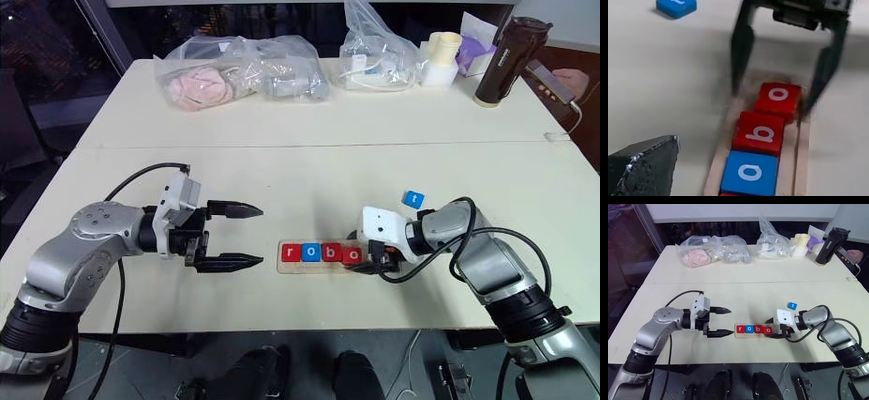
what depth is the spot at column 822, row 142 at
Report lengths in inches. 10.4in
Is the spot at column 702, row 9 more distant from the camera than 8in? Yes
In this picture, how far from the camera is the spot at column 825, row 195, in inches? 9.0in
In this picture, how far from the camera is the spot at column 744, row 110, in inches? 11.0in
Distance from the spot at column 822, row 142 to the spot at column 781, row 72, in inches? 3.4in
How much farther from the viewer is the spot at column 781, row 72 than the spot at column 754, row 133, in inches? 2.9in
